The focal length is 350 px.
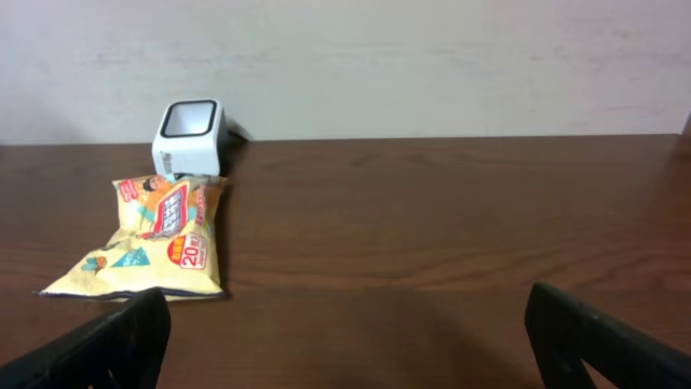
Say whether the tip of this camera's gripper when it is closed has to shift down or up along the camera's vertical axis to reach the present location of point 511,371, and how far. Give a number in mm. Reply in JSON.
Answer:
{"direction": "down", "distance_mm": 89}

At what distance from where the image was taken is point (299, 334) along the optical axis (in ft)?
0.905

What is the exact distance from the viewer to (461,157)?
0.538 m

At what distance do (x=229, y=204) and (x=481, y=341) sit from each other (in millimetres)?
323

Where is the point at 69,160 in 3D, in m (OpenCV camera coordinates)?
(-0.454, -0.054, 0.577)

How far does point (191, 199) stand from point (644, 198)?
0.530 m

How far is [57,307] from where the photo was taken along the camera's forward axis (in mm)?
309

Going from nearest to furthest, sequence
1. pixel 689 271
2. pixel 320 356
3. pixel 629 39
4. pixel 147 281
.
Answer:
1. pixel 320 356
2. pixel 147 281
3. pixel 689 271
4. pixel 629 39

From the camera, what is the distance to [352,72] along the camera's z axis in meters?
0.562

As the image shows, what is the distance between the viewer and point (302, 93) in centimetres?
57.9

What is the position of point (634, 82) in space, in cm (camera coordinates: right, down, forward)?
(47.4, -17.9, 56.2)

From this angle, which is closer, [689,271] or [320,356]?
[320,356]

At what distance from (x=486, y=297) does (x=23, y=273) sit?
447 mm

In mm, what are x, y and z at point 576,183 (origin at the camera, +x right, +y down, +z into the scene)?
(309, -13, 460)

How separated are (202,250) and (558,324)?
0.291m

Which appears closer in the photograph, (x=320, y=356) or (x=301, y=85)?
(x=320, y=356)

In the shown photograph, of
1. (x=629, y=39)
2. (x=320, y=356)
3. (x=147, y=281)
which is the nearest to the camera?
(x=320, y=356)

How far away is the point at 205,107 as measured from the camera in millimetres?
525

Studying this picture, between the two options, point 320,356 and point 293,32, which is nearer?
point 320,356

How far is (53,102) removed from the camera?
0.592 metres

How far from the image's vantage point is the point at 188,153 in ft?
1.548

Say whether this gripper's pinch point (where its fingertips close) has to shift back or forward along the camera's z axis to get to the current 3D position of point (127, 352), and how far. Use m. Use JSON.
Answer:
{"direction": "back", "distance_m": 0.021}

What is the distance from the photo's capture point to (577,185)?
1.500 feet

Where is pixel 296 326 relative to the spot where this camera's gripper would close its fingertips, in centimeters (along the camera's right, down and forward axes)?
(-3.7, 7.3, 18.7)

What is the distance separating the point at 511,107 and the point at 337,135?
0.297m

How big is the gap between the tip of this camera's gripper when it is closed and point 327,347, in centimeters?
18.9

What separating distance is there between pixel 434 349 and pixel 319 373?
8.7 centimetres
